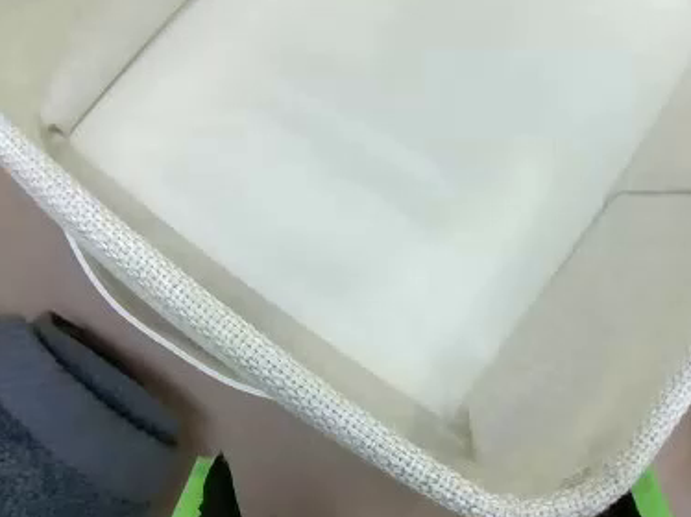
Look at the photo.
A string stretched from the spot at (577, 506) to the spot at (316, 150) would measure nineteen centimetres.
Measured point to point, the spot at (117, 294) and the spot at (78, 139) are seven centimetres apart.
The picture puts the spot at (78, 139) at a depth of twenty-six centimetres.
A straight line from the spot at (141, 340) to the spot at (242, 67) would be twelve centimetres long.
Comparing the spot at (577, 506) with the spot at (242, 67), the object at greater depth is the spot at (242, 67).
